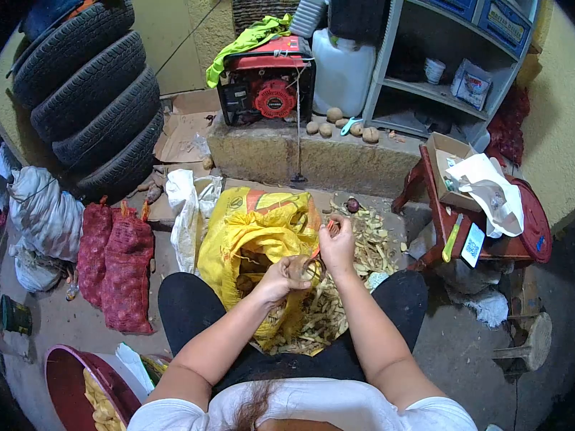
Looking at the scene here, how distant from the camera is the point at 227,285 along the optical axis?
1.714 ft

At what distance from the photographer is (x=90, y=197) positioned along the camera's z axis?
822mm

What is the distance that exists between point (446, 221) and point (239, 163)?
0.880 metres

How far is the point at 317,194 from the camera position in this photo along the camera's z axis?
3.574 feet

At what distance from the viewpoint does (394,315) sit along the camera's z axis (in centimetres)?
36.9

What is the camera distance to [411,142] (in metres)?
0.823

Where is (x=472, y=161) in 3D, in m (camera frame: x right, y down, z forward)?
(0.663, -0.198, 0.570)

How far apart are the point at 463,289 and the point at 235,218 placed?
1.023 metres

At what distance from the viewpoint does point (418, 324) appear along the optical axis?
36.6cm

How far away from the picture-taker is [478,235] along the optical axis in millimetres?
504

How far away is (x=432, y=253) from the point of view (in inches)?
23.34

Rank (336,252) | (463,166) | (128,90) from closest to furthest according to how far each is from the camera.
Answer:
(336,252) < (463,166) < (128,90)

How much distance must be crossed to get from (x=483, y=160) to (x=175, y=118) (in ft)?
5.372

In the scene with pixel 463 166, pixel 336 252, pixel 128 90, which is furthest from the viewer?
pixel 128 90

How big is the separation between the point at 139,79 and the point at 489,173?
1.524 m

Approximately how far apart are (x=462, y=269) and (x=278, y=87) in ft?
3.477

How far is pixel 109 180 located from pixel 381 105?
135.4cm

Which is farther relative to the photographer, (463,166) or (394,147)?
(394,147)

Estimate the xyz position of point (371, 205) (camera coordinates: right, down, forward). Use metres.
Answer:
(0.423, -0.053, 1.061)

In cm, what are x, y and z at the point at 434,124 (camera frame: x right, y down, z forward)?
(67.7, -42.7, 79.8)

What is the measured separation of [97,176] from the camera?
0.785 metres

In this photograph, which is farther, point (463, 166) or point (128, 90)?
point (128, 90)
